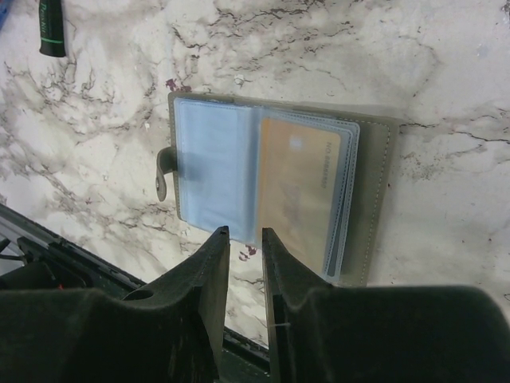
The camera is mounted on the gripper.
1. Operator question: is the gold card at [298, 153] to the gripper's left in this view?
No
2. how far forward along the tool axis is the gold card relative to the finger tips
5.4 cm
